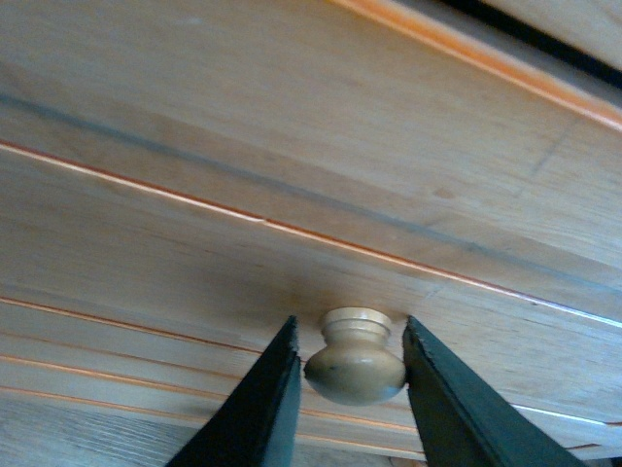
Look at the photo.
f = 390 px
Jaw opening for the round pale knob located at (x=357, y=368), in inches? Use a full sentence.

The estimated width of the round pale knob located at (x=357, y=368) is 0.8 in.

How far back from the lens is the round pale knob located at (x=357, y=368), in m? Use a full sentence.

The estimated depth of the round pale knob located at (x=357, y=368) from the camera is 0.084 m.

